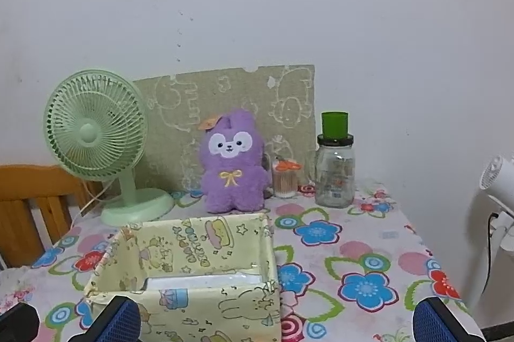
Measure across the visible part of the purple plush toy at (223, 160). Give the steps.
Actual size ≈ 12.7 cm
Edge pixels: (201, 162), (261, 159)
Size in pixels = √((261 - 201)² + (162 - 159)²) = 60 px
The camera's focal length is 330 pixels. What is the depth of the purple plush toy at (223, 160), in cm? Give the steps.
Depth = focal length · actual size / size in pixels = 330 · 12.7 / 60 = 69.8 cm
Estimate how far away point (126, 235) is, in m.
0.40
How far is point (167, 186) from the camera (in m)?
0.80
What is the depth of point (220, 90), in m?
0.71
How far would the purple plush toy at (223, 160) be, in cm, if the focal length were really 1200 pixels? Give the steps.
Depth = focal length · actual size / size in pixels = 1200 · 12.7 / 60 = 254.0 cm
